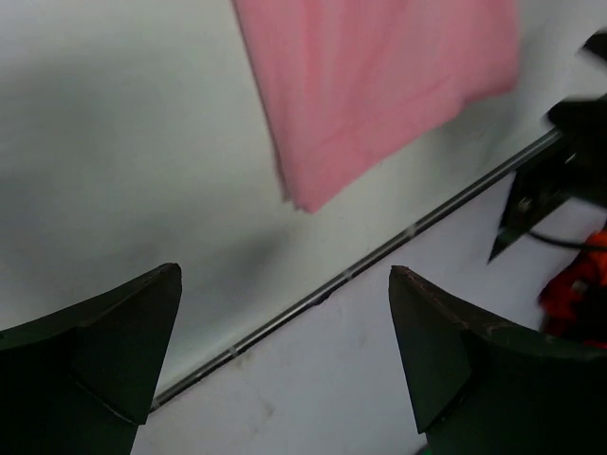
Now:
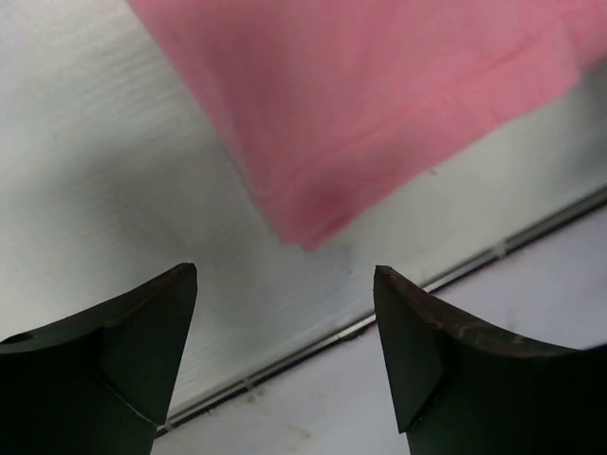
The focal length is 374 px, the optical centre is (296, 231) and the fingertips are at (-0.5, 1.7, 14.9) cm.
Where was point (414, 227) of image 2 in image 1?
[367, 207]
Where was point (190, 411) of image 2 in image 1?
[183, 384]
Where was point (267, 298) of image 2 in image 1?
[267, 258]
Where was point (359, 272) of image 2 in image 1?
[331, 241]
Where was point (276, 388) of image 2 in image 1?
[260, 352]
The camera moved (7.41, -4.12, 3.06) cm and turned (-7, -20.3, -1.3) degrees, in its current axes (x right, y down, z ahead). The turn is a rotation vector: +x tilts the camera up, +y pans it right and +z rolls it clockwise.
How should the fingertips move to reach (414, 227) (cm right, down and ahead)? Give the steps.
Match in image 1: (367, 207)
Lens distortion: small
With the camera's turn undone = (367, 207) rotated by (7, 20.3, 1.3) degrees = (525, 156)
Disparity in x = 525 − 414 = 111 px
Pixels from centre = 525 − 296 = 229 px
Depth = (focal length × move right − pixels from centre × move ahead) ÷ disparity = (374 × 7.41 − 229 × 3.06) ÷ 111 = (2771.34 − 700.74) ÷ 111 = 2070.6 ÷ 111 = 18.7 cm
Right of the camera = (x − centre x) × depth ÷ focal length = (414 − 296) × 18.7 ÷ 374 = 5.9 cm
Down from the camera = (y − centre y) × depth ÷ focal length = (227 − 231) × 18.7 ÷ 374 = -0.2 cm
Offset = (right, down, depth) − fingertips = (5.9, -0.2, 18.7) − (-0.5, 1.7, 14.9) = (6.4, -1.9, 3.8) cm
Between the fingers? no
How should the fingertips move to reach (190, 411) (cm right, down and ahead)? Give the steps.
Match in image 1: (183, 384)
Lens distortion: small
With the camera's turn undone = (183, 384) rotated by (7, 20.3, 1.3) degrees = (318, 327)
Disparity in x = 318 − 190 = 128 px
Pixels from centre = 318 − 296 = 22 px
Depth = (focal length × move right − pixels from centre × move ahead) ÷ disparity = (374 × 7.41 − 22 × 3.06) ÷ 128 = (2771.34 − 67.32) ÷ 128 = 2704.02 ÷ 128 = 21.1 cm
Right of the camera ≈ -6.1 cm
Down from the camera ≈ 10.3 cm
Offset = (right, down, depth) − fingertips = (-6.1, 10.3, 21.1) − (-0.5, 1.7, 14.9) = (-5.6, 8.6, 6.2) cm
Between the fingers? no
